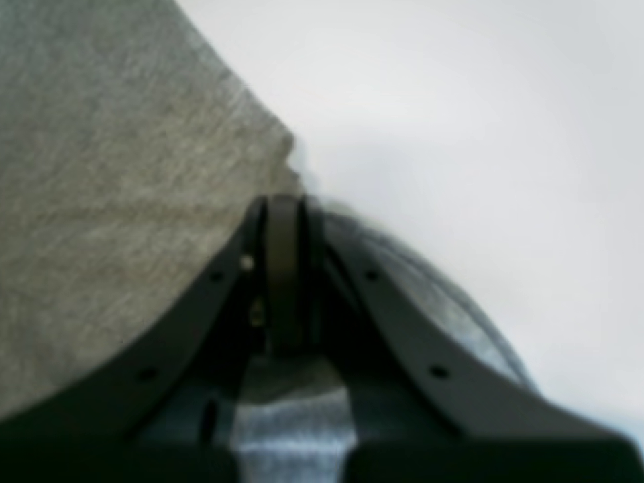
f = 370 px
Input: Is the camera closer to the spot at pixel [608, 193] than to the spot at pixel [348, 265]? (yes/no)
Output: No
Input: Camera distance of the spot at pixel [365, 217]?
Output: Roughly 4.8in
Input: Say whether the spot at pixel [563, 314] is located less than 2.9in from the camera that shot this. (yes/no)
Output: No
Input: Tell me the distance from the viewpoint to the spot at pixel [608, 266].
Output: Roughly 4.4in
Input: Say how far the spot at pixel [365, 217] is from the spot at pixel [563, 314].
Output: Roughly 2.5in
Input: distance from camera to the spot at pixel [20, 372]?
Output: Roughly 5.0in
